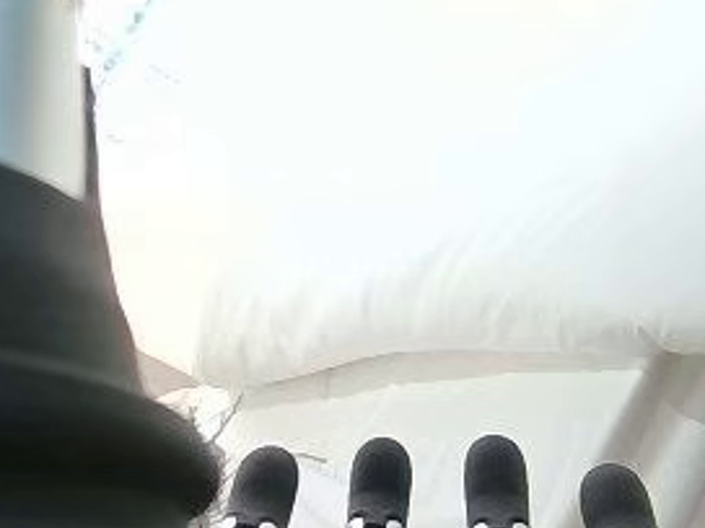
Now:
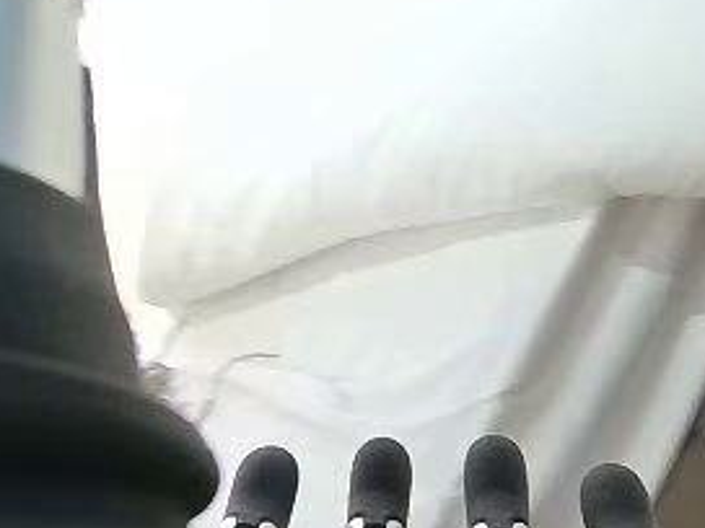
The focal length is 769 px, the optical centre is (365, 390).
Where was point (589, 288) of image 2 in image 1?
[639, 439]
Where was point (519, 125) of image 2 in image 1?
[568, 274]
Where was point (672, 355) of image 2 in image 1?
out of view
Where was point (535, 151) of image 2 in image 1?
[583, 301]
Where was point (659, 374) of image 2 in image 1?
out of view
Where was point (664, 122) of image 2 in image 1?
out of view
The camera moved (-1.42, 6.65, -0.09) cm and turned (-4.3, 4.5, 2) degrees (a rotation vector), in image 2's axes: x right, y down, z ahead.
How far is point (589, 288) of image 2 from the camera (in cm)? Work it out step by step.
Match in image 1: (639, 439)
Lens distortion: small
Without the rotation = (639, 439) rotated by (4.3, -4.5, -2) degrees = (573, 372)
Shift in y = 372 - 288 = 84 px
Pixels from centre = 372 - 390 = -18 px
Depth = (focal length * move down - pixels from centre * move ahead) / shift = (769 * 6.65 - (-18) * (-0.09)) / 84 = (5113.85 - 1.62) / 84 = 5112.23 / 84 = 60.9 cm
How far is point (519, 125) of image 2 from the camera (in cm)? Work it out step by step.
Match in image 1: (568, 274)
Lens distortion: small
Without the rotation = (568, 274) rotated by (4.3, -4.5, -2) degrees = (502, 211)
Shift in y = 211 - 125 = 86 px
Pixels from centre = 211 - 390 = -179 px
Depth = (focal length * move down - pixels from centre * move ahead) / shift = (769 * 6.65 - (-179) * (-0.09)) / 86 = (5113.85 - 16.11) / 86 = 5097.74 / 86 = 59.3 cm
